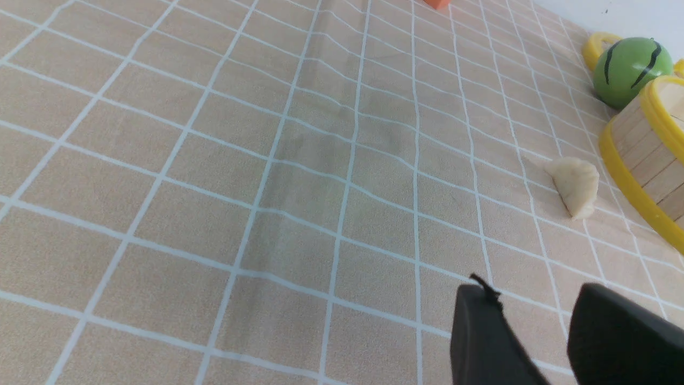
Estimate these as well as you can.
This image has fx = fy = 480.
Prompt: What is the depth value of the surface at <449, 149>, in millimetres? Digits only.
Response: 372

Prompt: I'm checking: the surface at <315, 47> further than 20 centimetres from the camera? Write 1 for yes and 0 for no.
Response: 1

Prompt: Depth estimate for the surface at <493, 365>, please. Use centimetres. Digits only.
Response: 7.9

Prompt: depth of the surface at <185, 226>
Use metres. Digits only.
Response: 0.226

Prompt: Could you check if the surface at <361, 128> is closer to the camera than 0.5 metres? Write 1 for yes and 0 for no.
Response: 1

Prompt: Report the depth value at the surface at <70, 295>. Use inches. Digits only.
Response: 7.3

